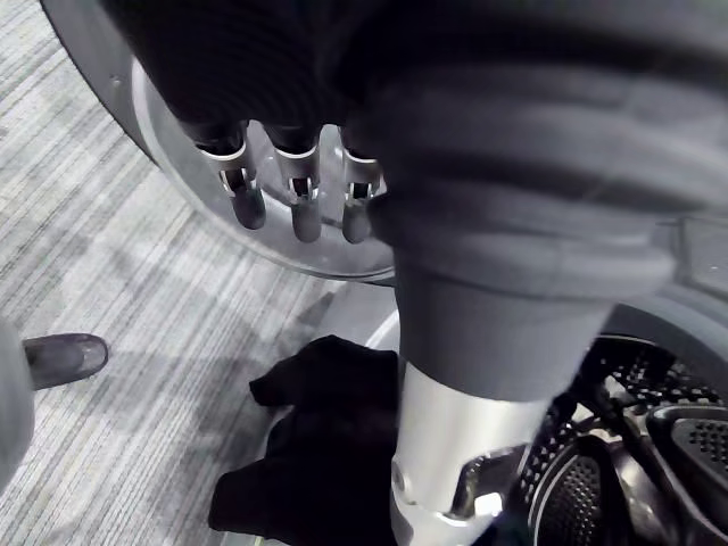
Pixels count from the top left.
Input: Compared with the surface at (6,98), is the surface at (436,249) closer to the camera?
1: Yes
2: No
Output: 1: Yes
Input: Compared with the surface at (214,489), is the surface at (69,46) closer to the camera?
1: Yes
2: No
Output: 1: Yes
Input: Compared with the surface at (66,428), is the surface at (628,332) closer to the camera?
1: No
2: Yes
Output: 2: Yes
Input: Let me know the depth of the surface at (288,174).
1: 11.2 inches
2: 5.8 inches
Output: 2: 5.8 inches
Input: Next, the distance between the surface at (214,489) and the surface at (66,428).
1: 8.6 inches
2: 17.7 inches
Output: 1: 8.6 inches
